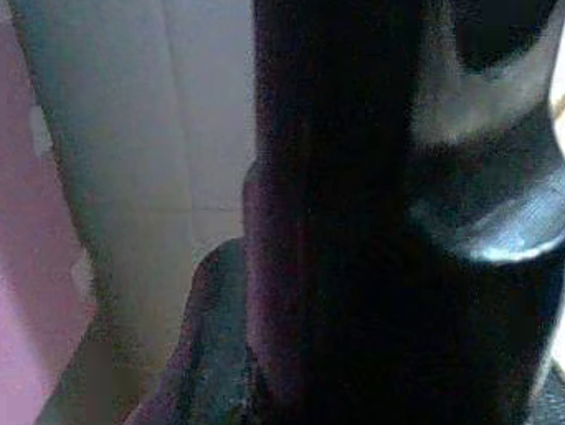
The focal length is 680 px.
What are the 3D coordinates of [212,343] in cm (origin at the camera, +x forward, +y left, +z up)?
(6.6, 0.7, -1.3)

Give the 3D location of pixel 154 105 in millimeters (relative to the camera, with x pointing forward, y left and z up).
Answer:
(644, 119, 100)

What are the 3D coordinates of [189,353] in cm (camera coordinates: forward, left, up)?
(6.8, 0.9, -1.4)

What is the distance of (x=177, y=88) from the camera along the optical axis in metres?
0.629

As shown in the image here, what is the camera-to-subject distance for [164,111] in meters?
0.645

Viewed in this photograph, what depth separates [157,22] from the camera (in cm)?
59.7

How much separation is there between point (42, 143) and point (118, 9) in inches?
5.47

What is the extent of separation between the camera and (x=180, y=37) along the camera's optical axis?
60.1 cm

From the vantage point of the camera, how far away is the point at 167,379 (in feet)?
0.222

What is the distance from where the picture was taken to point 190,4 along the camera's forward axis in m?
0.583

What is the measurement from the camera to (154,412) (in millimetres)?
62

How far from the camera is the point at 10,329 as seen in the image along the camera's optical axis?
0.489 metres

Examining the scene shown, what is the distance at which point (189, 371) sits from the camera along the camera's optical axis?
2.54 inches
